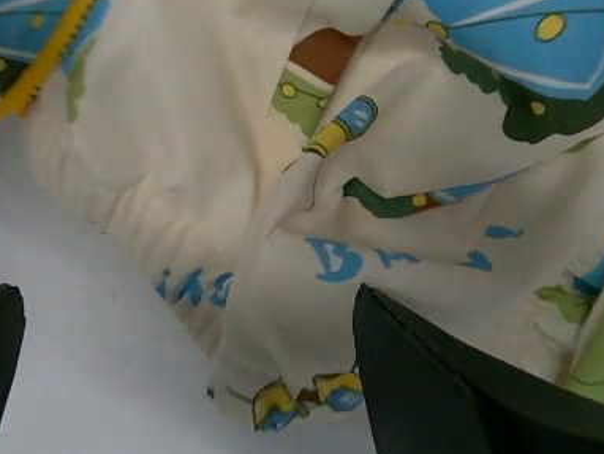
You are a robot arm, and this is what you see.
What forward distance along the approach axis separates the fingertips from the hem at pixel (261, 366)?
Approximately 1.1cm.
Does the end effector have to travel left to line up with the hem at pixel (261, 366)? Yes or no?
no
